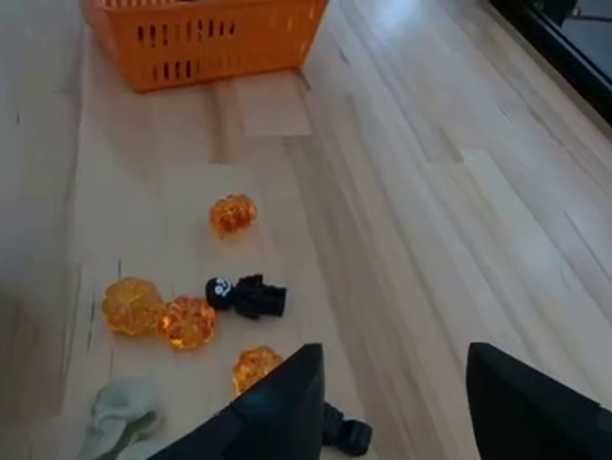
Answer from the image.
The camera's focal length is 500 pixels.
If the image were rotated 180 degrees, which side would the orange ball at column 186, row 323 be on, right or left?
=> right
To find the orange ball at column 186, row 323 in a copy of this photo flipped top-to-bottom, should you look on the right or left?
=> left
